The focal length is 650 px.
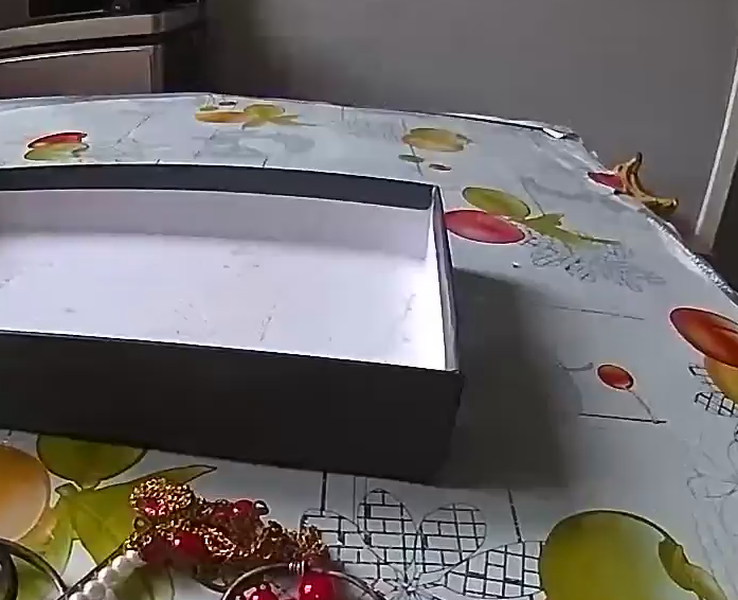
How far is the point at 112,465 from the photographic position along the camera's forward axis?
0.612 ft

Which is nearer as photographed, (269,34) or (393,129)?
(393,129)

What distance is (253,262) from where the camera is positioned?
31.4 centimetres

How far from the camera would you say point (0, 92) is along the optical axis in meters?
1.07

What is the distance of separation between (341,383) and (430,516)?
0.158ft

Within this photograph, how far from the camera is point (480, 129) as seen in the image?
65.2 centimetres

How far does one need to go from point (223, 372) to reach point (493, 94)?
142.4cm

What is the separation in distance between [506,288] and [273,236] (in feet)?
0.40

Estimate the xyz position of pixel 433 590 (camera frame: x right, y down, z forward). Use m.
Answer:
(0.018, 0.075, 0.159)

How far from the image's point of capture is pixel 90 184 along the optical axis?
327mm

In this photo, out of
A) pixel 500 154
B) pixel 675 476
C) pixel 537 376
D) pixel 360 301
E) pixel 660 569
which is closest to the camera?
pixel 660 569

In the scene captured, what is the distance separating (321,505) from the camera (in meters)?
0.18

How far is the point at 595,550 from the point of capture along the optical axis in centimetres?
17.8

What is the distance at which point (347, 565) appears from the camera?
0.16m

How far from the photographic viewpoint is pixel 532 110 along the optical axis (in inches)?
58.28

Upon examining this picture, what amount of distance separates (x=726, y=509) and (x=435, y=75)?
1.38 metres

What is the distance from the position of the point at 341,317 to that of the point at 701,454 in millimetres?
157

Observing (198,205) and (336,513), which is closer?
(336,513)

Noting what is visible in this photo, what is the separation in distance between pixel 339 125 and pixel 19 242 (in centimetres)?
34.3

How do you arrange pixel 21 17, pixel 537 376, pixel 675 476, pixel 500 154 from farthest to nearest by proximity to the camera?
pixel 21 17 → pixel 500 154 → pixel 537 376 → pixel 675 476

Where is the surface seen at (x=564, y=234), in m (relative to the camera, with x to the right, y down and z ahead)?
(0.126, -0.045, 0.408)

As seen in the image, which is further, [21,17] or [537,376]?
[21,17]

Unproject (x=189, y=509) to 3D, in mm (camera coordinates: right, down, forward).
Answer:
(-48, 55, 162)
